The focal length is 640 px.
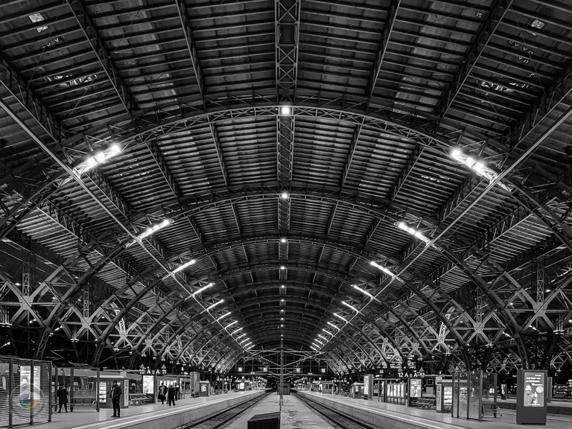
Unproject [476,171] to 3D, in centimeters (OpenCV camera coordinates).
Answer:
(1013, -228, 3384)

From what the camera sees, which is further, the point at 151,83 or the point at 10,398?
the point at 151,83

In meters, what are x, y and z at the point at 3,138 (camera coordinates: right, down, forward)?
(-14.11, -3.77, 31.75)

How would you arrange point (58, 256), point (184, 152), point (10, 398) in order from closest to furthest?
point (10, 398) < point (184, 152) < point (58, 256)

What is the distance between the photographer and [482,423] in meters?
33.6

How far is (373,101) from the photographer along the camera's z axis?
3369 cm

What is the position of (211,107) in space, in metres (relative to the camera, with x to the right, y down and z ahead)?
(-3.96, -5.71, 34.00)

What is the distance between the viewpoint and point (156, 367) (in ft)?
259

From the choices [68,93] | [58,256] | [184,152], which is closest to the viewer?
[68,93]

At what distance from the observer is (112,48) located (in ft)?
93.2

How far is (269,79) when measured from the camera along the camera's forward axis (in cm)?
3344

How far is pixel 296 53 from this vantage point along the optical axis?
3000 cm

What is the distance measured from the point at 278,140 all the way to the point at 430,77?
11673mm

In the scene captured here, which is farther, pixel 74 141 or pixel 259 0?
pixel 74 141

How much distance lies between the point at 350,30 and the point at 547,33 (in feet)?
26.9

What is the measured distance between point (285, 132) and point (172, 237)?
2066 cm

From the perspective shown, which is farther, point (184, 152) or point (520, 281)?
point (520, 281)

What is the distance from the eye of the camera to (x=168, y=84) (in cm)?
3241

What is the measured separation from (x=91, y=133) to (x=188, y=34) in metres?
8.75

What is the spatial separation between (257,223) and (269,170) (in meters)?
12.1

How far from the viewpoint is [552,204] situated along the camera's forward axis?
1422 inches

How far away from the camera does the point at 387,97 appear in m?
33.7

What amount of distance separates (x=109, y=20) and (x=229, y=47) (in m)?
5.72
